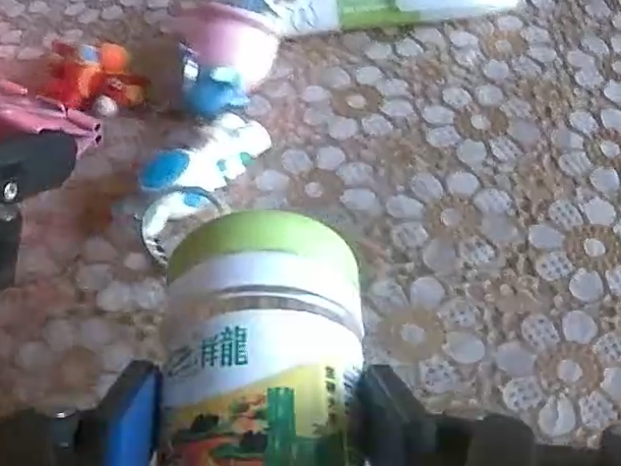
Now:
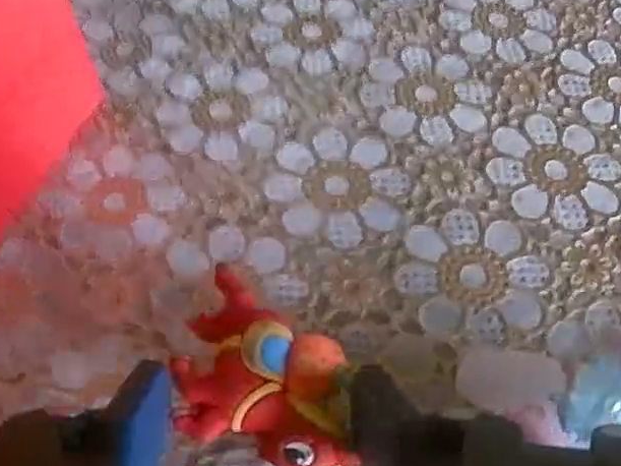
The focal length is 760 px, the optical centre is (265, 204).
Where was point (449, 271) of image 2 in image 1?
[175, 8]
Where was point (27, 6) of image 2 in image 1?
out of view
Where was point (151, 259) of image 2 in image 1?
[9, 63]
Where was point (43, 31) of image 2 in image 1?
out of view
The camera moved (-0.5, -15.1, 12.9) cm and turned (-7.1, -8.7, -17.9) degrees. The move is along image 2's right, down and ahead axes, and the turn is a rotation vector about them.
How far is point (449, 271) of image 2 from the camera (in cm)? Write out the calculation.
Same point in image 1: (175, 8)
Lens distortion: small
Without the rotation = (175, 8) rotated by (7.1, 8.7, 17.9) degrees = (370, -96)
Disparity in y = -96 - 271 = -367 px
Pixels from centre = -96 - 204 = -300 px
Depth = (focal length * move down - pixels from centre * move ahead) / disparity = (760 * (-15.1) - (-300) * 12.9) / (-367) = (-11476 - (-3870)) / (-367) = -7606 / (-367) = 20.7 cm
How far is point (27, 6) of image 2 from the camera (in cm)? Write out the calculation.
Same point in image 1: out of view, so can't triangulate
Depth by eye ~ 19.7 cm
